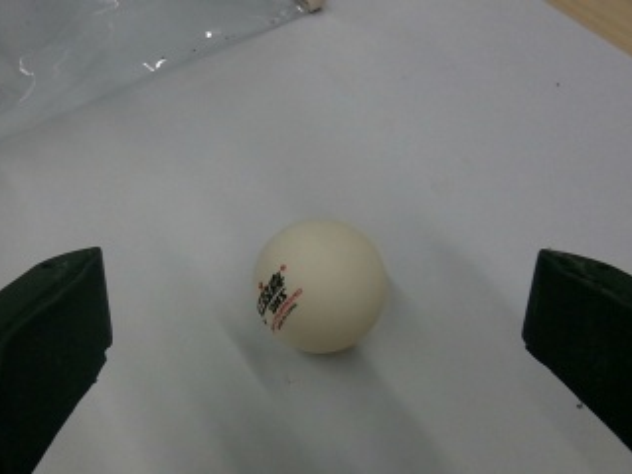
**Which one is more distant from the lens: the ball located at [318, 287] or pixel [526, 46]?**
pixel [526, 46]

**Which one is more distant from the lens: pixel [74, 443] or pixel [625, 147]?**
pixel [625, 147]

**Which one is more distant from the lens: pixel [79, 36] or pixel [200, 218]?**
pixel [79, 36]

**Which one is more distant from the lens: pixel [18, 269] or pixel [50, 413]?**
pixel [18, 269]

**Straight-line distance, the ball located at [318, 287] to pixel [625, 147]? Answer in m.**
0.168

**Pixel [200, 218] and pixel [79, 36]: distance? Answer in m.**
0.122

